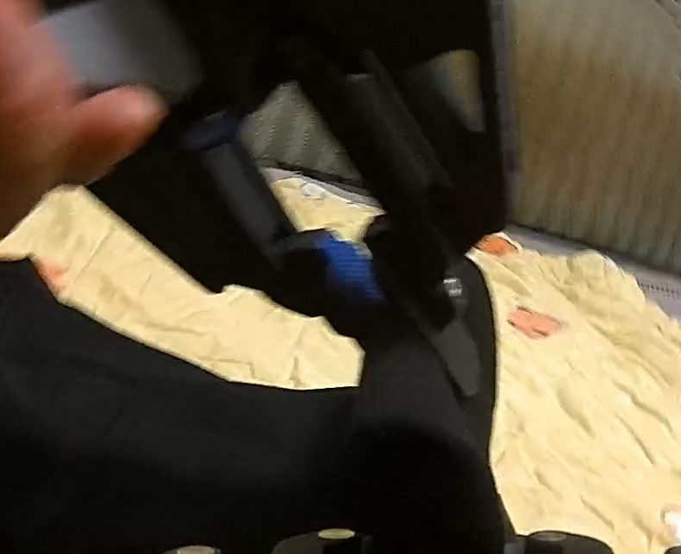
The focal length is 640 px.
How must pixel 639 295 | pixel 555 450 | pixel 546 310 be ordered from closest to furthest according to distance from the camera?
pixel 555 450 < pixel 546 310 < pixel 639 295

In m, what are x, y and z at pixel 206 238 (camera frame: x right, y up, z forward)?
(-0.031, 0.009, 0.149)

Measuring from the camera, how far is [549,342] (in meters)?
0.496

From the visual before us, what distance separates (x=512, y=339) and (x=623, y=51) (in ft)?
4.420

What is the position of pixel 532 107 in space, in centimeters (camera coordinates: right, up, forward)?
(45.7, 42.5, 149.9)

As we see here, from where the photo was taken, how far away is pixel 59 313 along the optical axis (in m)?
0.297

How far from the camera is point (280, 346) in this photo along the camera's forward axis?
364 millimetres

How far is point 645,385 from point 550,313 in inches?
6.25

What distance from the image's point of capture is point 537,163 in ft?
5.055

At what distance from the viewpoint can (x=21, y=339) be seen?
0.882ft

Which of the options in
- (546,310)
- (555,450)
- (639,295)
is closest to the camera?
(555,450)

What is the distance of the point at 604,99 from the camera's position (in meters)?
1.523

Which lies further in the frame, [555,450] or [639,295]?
[639,295]

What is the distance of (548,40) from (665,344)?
1079 millimetres

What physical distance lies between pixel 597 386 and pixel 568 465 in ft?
0.456

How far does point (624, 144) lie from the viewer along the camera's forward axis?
5.141 ft

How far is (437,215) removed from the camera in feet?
0.404

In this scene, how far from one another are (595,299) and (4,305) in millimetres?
692

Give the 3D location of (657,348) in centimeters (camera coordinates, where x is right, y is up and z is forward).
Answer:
(32.4, -6.9, 60.3)

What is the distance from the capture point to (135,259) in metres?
0.455

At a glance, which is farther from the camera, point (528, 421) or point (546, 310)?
point (546, 310)

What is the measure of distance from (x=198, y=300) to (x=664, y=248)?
162.5 cm
